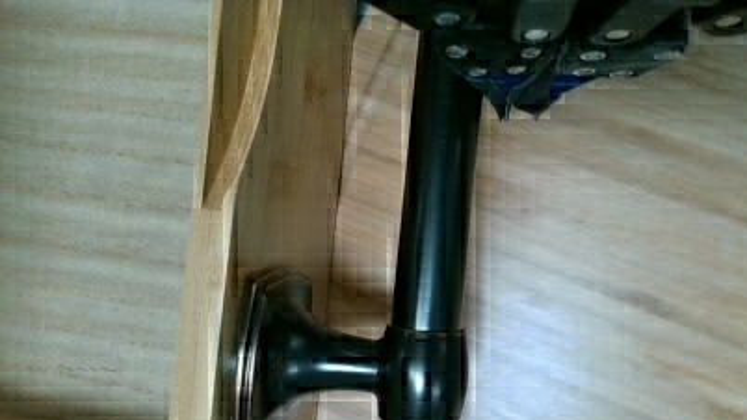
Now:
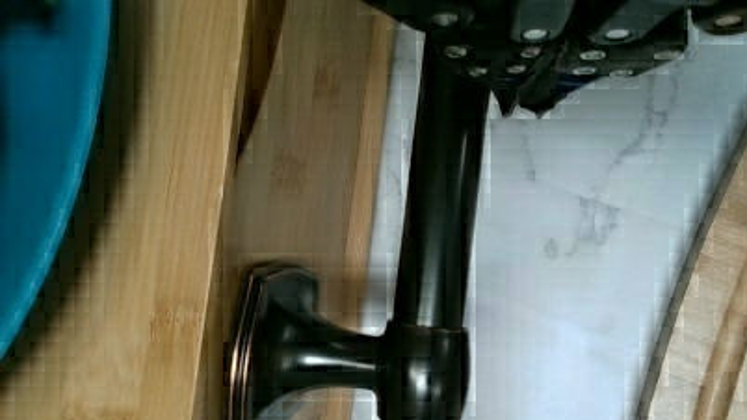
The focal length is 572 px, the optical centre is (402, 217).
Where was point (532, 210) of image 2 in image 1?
[155, 185]
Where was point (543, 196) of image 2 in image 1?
[164, 172]
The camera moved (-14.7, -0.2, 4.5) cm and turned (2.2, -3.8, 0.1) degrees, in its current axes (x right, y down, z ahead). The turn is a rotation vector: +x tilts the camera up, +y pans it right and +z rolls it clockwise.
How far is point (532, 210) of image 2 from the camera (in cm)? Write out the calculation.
Match in image 1: (155, 185)
Lens distortion: small
Corrected for the turn = (155, 185) rotated by (-2.2, 3.8, -0.1) degrees = (199, 208)
Shift in x = 199 - 532 = -333 px
Pixels from centre = 199 - 402 = -203 px
Depth = (focal length * move right - pixels from centre * move ahead) / shift = (572 * (-14.7) - (-203) * 4.5) / (-333) = (-8408.4 - (-913.5)) / (-333) = -7494.9 / (-333) = 22.5 cm
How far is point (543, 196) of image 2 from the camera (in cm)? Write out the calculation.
Match in image 1: (164, 172)
Lens distortion: small
Corrected for the turn = (164, 172) rotated by (-2.2, 3.8, -0.1) degrees = (208, 195)
Shift in x = 208 - 543 = -335 px
Pixels from centre = 208 - 402 = -194 px
Depth = (focal length * move right - pixels from centre * move ahead) / shift = (572 * (-14.7) - (-194) * 4.5) / (-335) = (-8408.4 - (-873)) / (-335) = -7535.4 / (-335) = 22.5 cm
